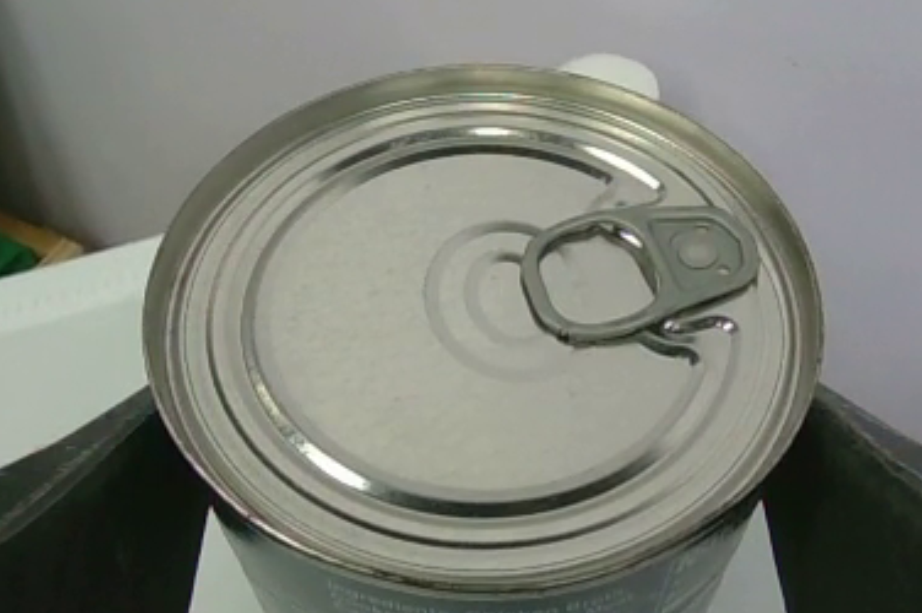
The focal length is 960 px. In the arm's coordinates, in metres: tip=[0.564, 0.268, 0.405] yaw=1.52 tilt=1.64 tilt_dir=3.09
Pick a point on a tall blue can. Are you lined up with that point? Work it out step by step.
Tall blue can: at (486, 315)
Going straight down, the gripper lands at: (486, 398)
Gap right in the picture ~ 0.001 m
Gap up in the picture ~ -0.008 m (measured parallel to the ground, though from here the point appears above the landing spot)
Picture right, in the arm's axes = (cos(yaw), sin(yaw)) = (cos(1.52), sin(1.52)) = (0.051, 0.999)
Picture up, in the arm's axes = (-sin(yaw), cos(yaw)) = (-0.999, 0.051)
Move = gap right * picture right + gap up * picture up = 0.001 * (0.051, 0.999) + (-0.008) * (-0.999, 0.051) = (0.008, 0.001) m
New position = tip + move = (0.564, 0.268) + (0.008, 0.001) = (0.572, 0.269) m
Length of the move = sqrt(0.008**2 + 0.001**2) = 0.008 m
Lined up (within 0.02 m)? 0.008 < 0.02, so yes
